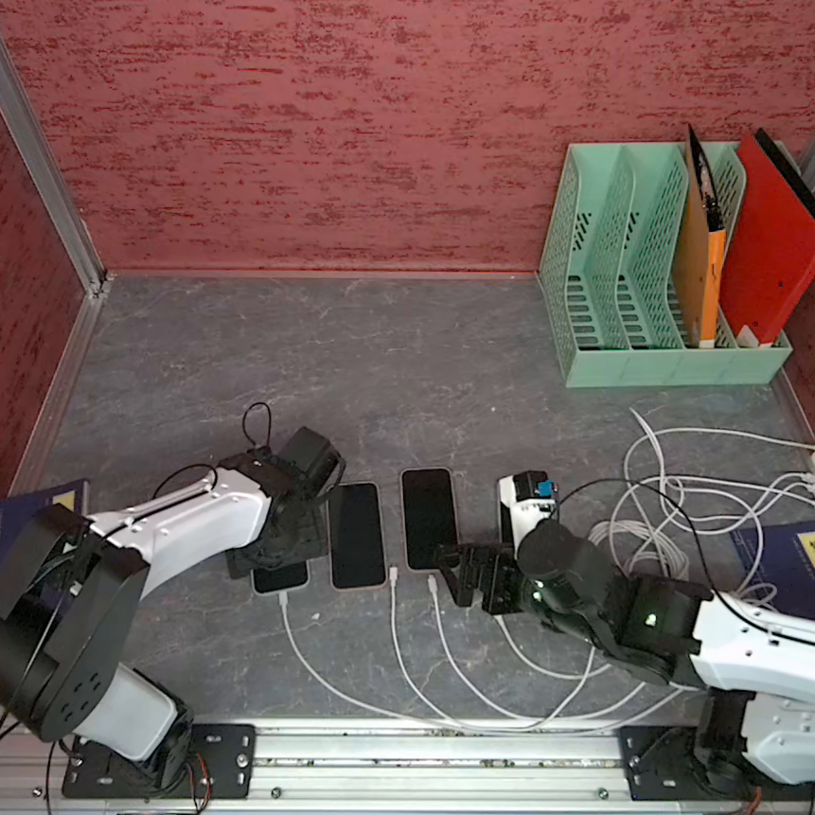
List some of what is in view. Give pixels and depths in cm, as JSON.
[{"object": "green file organizer rack", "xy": [600, 260], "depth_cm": 118.1}, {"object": "orange folder", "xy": [701, 297], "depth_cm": 95.3}, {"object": "red folder", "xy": [762, 282], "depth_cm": 95.0}]
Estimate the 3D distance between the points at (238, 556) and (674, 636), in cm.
47.8
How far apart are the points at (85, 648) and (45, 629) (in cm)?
3.4
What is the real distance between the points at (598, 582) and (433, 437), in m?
0.450
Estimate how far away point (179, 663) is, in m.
0.831
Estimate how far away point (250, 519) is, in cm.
62.5
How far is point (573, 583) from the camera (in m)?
0.598
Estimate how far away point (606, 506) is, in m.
0.957
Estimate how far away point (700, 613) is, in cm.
57.1
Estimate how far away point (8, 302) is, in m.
1.007
